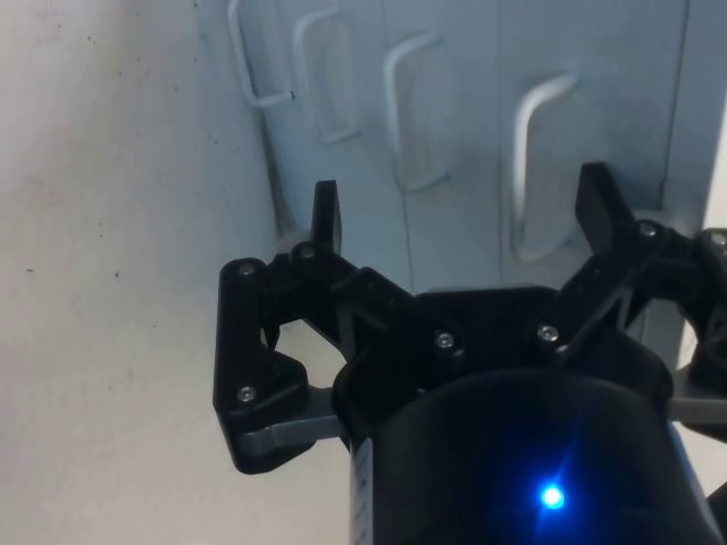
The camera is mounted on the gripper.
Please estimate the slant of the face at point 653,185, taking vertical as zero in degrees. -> 2°.
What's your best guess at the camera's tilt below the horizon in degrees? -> 47°.
